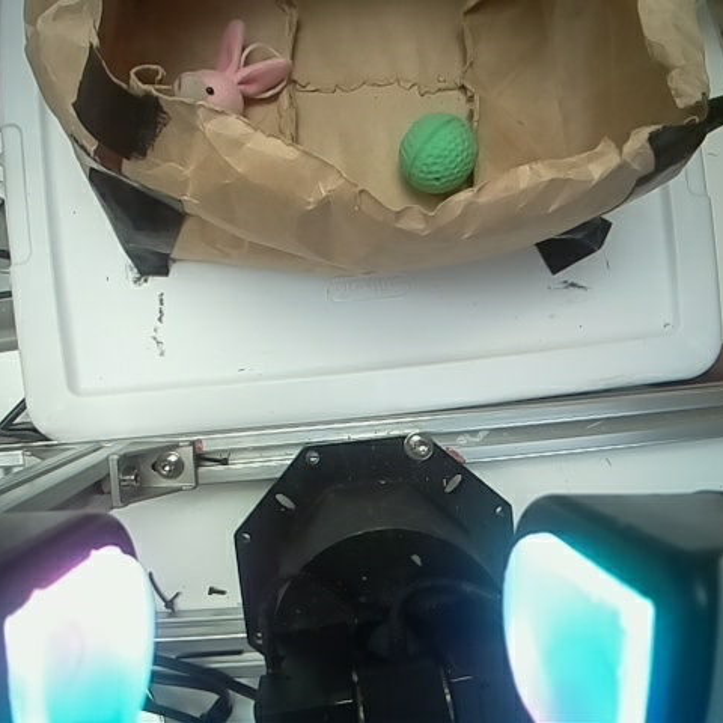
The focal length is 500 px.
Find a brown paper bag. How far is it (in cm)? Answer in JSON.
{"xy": [567, 86], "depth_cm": 27.4}
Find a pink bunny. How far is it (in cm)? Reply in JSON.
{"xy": [235, 82], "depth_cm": 26.6}
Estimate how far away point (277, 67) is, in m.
0.265
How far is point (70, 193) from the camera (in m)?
0.292
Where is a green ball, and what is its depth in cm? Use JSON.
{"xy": [440, 146], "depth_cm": 24.8}
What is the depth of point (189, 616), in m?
0.292
